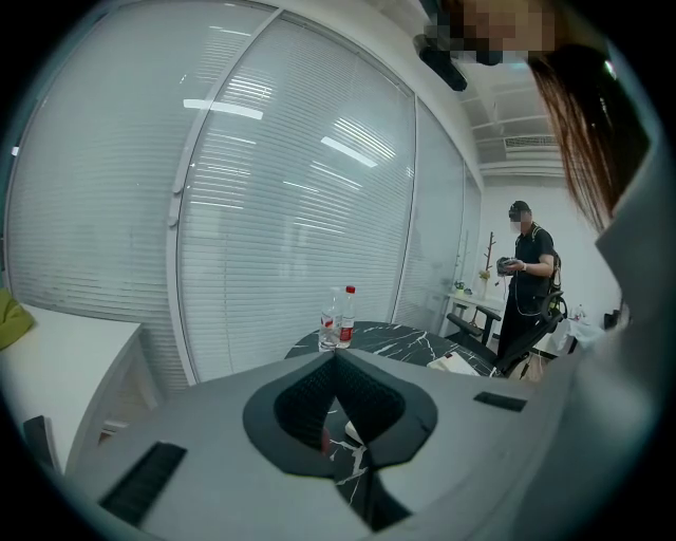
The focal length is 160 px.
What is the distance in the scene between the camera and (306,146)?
20.22 inches

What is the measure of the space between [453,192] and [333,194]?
52.68 inches

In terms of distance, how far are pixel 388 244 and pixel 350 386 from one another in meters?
0.84

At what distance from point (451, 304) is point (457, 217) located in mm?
917

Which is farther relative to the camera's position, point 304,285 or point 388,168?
point 388,168

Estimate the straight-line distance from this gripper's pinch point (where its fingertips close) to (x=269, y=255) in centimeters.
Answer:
50.7

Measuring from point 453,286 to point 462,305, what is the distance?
0.772 ft

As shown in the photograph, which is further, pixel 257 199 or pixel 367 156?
pixel 367 156

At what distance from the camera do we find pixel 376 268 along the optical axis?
33.03 inches

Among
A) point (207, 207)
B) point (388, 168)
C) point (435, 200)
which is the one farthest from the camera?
point (435, 200)

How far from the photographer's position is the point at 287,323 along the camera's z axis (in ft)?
2.05

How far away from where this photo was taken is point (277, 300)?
584mm

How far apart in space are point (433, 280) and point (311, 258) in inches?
43.57

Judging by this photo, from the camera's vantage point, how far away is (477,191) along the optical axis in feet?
5.71

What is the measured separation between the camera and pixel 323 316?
479 millimetres

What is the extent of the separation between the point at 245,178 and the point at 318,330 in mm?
675

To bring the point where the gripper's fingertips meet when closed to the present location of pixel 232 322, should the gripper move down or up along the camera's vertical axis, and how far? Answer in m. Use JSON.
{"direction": "down", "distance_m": 0.140}

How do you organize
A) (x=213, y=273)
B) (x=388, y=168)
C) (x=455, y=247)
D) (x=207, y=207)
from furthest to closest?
(x=455, y=247) > (x=388, y=168) > (x=213, y=273) > (x=207, y=207)

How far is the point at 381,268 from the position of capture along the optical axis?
86.1 centimetres

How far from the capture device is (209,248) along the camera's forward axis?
0.42 meters

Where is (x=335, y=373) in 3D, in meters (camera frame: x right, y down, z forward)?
(-0.002, 0.070, 0.096)

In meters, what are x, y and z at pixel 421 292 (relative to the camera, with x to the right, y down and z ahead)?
(0.655, 0.174, 1.150)

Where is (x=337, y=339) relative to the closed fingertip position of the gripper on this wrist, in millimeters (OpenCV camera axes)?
(-9, 181, 397)

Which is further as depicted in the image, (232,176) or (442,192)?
(442,192)

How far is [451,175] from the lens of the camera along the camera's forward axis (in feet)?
3.82

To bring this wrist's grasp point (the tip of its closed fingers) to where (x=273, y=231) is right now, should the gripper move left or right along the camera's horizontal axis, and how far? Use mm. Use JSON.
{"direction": "left", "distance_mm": 235}

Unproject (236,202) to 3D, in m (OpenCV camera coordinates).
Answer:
(-0.329, -0.219, 0.441)
